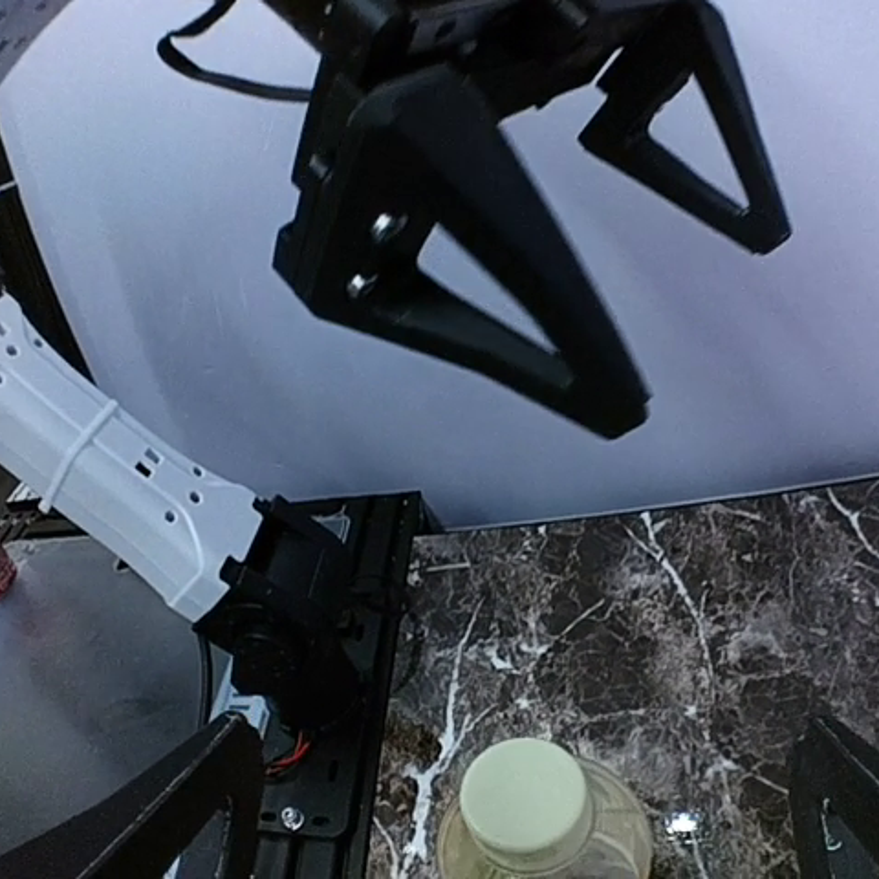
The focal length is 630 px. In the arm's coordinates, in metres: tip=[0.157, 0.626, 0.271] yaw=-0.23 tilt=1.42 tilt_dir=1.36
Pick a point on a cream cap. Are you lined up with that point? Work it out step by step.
Cream cap: pixel (526, 790)
Spot straight below the gripper: (549, 839)
Error right in the picture: about -0.005 m
Error up in the picture: about 0.012 m
Picture right, in the arm's axes = (cos(yaw), sin(yaw)) = (cos(-0.23), sin(-0.23)) = (0.974, -0.228)
Picture up, in the arm's axes = (-sin(yaw), cos(yaw)) = (0.228, 0.974)
Move = error right * picture right + error up * picture up = -0.005 * (0.974, -0.228) + 0.012 * (0.228, 0.974) = (-0.002, 0.013) m
New position = tip + move = (0.157, 0.626) + (-0.002, 0.013) = (0.155, 0.639) m
Length of the move = sqrt((-0.002)^2 + 0.013^2) = 0.013 m
Lined up (within 0.02 m)? 0.013 < 0.02, so yes
